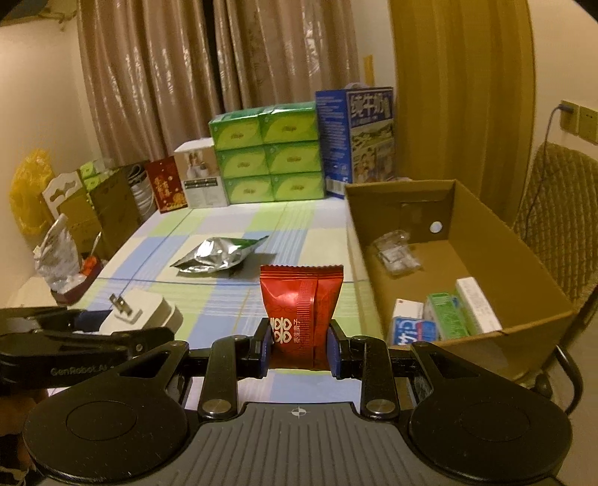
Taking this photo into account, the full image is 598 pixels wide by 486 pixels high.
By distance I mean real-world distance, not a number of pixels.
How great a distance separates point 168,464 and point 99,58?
2.295 metres

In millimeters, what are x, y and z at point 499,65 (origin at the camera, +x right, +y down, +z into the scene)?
(613, -586, 524)

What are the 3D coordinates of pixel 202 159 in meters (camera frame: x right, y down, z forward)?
(-0.254, -0.267, 0.686)

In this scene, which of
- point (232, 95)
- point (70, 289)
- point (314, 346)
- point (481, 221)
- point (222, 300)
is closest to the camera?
point (314, 346)

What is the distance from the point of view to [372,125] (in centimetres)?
63.9

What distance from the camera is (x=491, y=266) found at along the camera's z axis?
1.150 ft

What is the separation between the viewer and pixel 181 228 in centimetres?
69.5

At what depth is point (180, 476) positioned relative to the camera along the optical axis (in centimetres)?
3.4

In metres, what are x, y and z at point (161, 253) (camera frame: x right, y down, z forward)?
(-0.324, -0.013, 0.609)

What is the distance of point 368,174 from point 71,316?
0.699m

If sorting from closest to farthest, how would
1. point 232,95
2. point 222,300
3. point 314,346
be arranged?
point 314,346, point 222,300, point 232,95

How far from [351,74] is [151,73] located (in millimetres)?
1233

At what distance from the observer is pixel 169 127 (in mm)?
1491

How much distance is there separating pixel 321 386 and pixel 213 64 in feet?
5.576

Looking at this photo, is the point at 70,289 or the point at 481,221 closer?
the point at 481,221

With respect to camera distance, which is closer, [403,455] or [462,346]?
[403,455]

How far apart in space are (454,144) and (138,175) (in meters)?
1.621

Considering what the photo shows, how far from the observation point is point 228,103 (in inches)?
55.01

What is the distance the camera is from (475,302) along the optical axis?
0.278 metres

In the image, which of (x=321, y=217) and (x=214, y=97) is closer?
(x=321, y=217)

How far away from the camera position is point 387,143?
712mm

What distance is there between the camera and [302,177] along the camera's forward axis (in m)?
0.691

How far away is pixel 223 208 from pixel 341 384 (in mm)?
594
